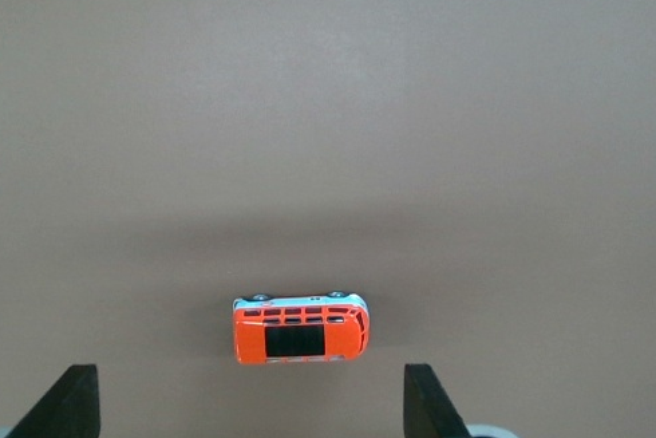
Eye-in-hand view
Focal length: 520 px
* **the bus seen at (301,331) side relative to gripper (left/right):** Right.
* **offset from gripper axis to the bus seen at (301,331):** 2.4 centimetres right, 9.0 centimetres down.
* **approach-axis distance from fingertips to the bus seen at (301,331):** 26.4 centimetres.
